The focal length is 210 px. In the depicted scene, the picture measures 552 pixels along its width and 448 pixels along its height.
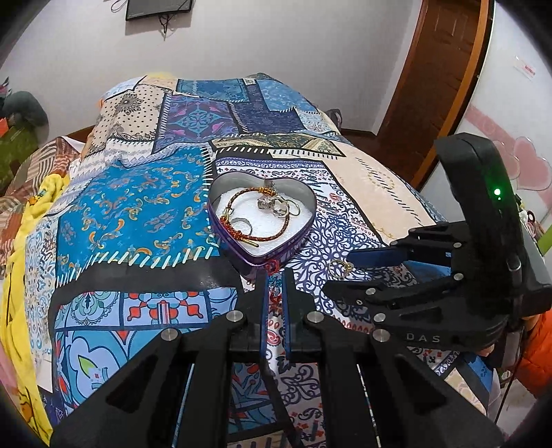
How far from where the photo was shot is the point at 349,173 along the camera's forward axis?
1.090ft

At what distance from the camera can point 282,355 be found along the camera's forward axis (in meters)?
0.132

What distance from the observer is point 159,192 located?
0.227 m

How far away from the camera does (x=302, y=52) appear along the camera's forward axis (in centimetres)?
117.3

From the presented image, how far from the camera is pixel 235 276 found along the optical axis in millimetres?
172

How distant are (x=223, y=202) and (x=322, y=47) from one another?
1675 millimetres

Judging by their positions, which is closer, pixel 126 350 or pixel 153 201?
pixel 126 350

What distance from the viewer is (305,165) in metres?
0.305

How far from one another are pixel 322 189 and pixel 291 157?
78 millimetres

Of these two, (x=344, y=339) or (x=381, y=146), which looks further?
(x=381, y=146)

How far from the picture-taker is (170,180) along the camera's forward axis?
25.0 centimetres

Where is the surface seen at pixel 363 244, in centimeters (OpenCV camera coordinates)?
(9.5, 2.4, 21.6)

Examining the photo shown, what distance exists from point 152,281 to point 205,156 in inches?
8.19

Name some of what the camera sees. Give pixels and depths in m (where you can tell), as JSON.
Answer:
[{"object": "gold ring", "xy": [339, 268]}, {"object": "wooden door", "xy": [438, 86]}, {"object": "yellow blanket", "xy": [20, 275]}, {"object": "purple heart-shaped tin", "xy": [220, 226], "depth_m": 0.162}, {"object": "red cord bracelet", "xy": [270, 237]}]

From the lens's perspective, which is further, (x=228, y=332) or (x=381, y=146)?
(x=381, y=146)

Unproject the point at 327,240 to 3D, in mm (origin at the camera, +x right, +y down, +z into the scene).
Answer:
(51, 18, 209)

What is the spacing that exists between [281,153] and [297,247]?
0.593ft

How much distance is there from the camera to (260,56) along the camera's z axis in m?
1.116
